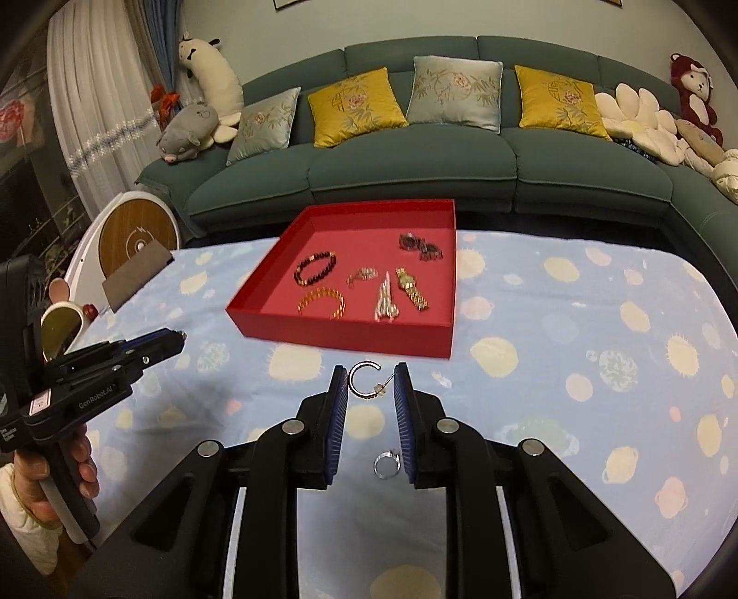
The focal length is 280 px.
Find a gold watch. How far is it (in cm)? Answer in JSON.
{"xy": [406, 281], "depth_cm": 33.2}
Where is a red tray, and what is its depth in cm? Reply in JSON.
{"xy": [362, 231], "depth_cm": 44.6}
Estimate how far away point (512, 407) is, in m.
0.201
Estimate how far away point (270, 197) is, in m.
0.986
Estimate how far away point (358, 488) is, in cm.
17.9
